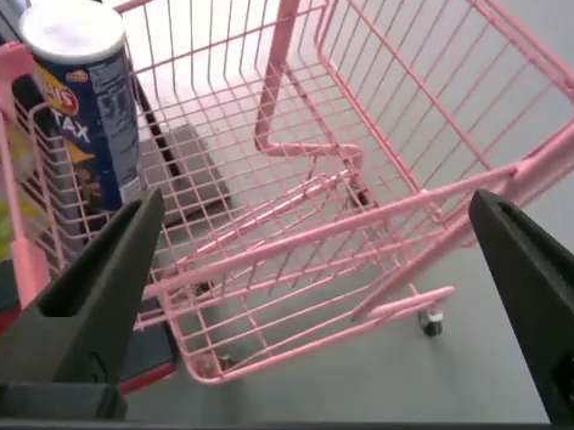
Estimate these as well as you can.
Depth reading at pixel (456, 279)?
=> It's about 107.0 cm away.
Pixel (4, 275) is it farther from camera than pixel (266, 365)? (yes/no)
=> no
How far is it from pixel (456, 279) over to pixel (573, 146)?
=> 85.8 cm
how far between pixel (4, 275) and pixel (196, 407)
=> Roughly 53.9 cm in a straight line.
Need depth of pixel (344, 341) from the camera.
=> I'd say 97.5 cm.
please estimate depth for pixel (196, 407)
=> Pixel (196, 407) sits about 88.7 cm away.
